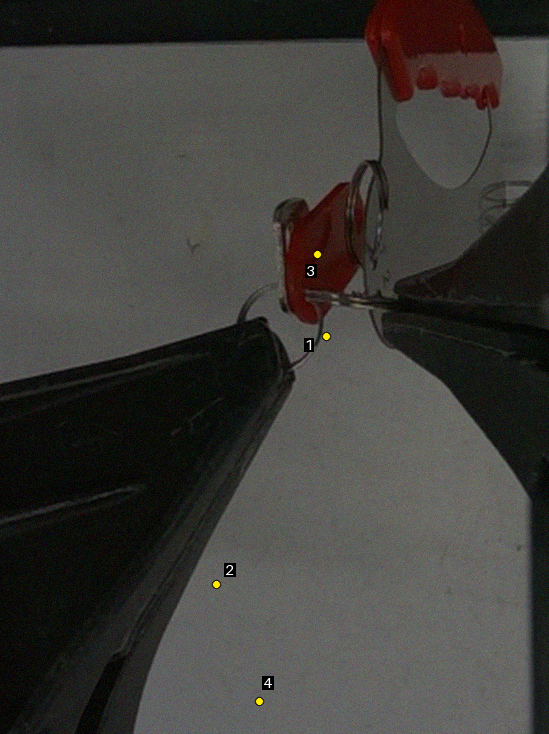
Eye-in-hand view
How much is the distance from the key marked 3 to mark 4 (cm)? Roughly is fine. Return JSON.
{"result_cm": 49}
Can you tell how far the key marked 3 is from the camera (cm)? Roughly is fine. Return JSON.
{"result_cm": 15}
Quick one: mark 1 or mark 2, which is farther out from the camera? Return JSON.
{"result": "mark 2"}
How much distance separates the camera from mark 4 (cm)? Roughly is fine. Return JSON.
{"result_cm": 57}
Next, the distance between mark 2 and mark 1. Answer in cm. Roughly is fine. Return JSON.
{"result_cm": 22}
